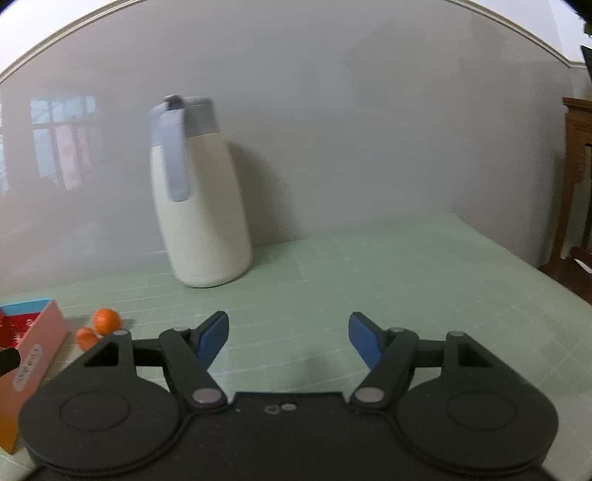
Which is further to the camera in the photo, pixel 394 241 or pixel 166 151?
pixel 394 241

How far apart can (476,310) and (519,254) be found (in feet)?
2.077

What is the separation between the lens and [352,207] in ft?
1.658

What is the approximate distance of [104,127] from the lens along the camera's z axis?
382 mm

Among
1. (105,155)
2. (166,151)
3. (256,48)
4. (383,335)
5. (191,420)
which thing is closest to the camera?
(191,420)

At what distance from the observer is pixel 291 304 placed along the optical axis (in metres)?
0.327

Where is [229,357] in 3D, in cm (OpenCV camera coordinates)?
(-6.0, 10.6, 25.7)

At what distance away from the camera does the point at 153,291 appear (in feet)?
1.288

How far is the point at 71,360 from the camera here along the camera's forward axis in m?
0.249

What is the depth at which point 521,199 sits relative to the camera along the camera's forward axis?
1.849ft

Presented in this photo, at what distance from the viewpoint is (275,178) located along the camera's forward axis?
46.5 centimetres

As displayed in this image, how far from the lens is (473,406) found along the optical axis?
0.045 m

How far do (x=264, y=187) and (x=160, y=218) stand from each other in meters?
0.190

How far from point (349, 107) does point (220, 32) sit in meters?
0.267

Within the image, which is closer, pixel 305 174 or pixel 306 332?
pixel 306 332

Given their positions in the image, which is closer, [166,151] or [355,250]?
[166,151]

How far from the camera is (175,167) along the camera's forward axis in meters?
0.272

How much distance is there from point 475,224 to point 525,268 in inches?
11.24

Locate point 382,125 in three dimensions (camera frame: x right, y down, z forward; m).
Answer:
(0.173, -0.234, 0.451)

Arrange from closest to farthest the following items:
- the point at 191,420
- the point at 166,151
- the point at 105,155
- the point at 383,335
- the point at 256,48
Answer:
the point at 191,420 → the point at 383,335 → the point at 166,151 → the point at 256,48 → the point at 105,155

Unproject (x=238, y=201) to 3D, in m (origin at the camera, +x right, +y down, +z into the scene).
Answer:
(-0.071, -0.070, 0.377)

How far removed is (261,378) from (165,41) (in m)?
0.530

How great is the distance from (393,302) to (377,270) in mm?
76
